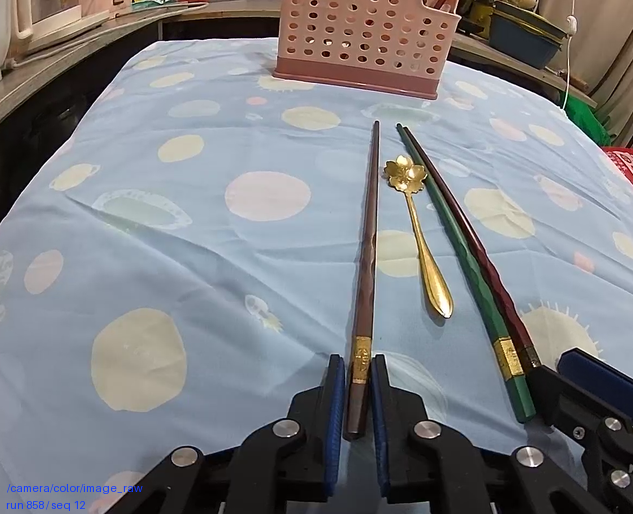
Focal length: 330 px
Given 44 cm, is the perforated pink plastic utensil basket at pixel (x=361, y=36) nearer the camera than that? yes
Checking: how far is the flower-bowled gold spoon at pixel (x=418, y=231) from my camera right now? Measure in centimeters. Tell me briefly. Approximately 17.6 cm.
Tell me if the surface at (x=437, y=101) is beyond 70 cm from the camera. no
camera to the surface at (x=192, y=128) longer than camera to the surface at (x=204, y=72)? no
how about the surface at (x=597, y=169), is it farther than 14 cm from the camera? yes
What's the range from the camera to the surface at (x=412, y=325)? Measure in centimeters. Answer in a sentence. It's about 13.6 cm away.
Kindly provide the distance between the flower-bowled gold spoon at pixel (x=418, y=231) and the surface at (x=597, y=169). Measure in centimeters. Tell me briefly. About 31.7 cm, straight-line.
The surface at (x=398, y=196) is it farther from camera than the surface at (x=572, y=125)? no
